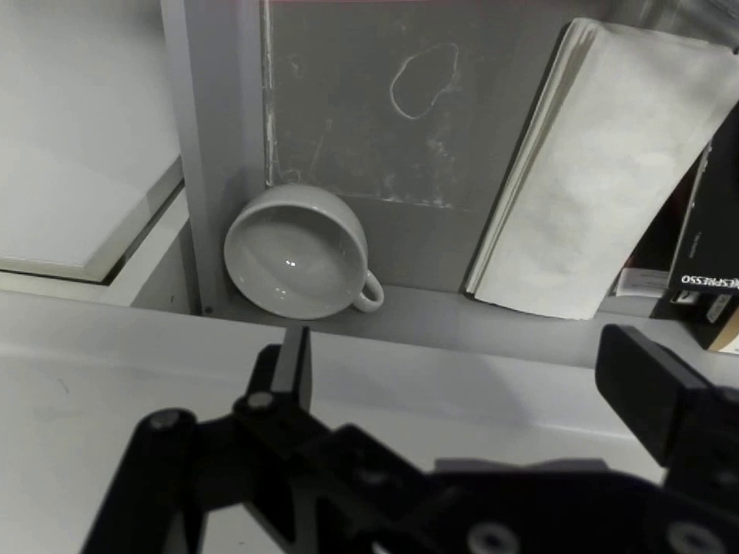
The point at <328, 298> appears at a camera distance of 14.9 inches.
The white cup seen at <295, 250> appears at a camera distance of 15.1 inches.
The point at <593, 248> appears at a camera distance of 14.5 inches.
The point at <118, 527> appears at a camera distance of 3.1 inches.
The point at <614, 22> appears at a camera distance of 11.8 inches.
